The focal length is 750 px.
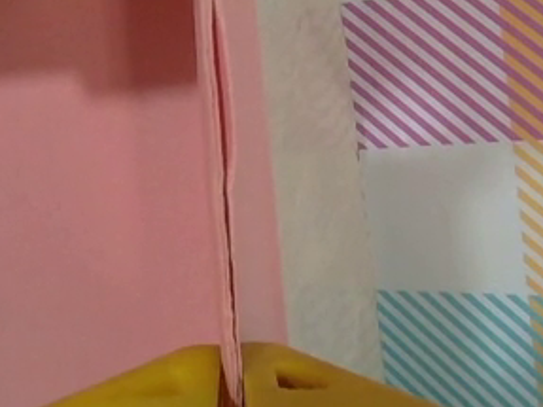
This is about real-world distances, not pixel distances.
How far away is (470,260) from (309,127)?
0.138 m

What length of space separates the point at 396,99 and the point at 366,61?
0.028m

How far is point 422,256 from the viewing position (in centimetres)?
44.8

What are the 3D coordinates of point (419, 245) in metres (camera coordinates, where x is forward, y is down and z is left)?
(0.447, 0.023, -0.085)

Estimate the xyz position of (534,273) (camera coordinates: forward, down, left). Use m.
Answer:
(0.424, 0.037, -0.143)

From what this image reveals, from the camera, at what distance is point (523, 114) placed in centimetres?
40.2

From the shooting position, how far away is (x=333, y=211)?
0.386 m

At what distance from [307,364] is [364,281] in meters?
0.339

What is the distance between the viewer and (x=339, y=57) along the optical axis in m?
0.395

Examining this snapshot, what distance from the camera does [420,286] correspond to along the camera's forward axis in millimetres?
454

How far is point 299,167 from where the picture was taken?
0.349m

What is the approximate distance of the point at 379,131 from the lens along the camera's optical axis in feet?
1.435

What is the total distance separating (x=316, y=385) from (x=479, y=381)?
1.303 ft

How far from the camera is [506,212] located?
1.382ft

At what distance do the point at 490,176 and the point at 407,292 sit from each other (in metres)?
0.087

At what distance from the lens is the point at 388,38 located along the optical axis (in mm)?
420

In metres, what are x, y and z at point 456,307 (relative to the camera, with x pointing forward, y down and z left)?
(0.448, 0.059, -0.106)
